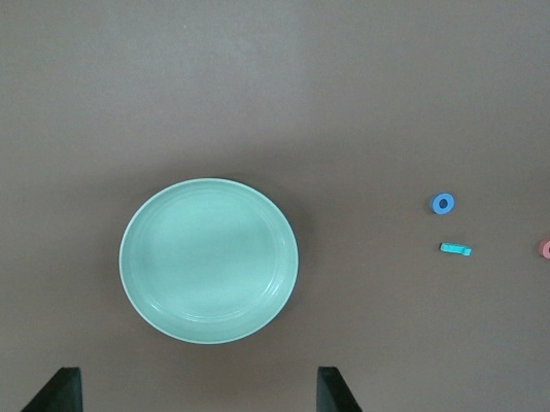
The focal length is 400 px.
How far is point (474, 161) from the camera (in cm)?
44.8
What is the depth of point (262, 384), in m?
0.518
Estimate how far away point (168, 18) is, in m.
0.394
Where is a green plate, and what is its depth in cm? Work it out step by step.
Pixel: (209, 250)
Edge pixels: (119, 261), (297, 261)
Apparent size = 297 - 119 = 178 px
Real size ~ 19.6 cm
Depth = focal length * real size / apparent size = 400 * 19.6 / 178 = 44.0 cm
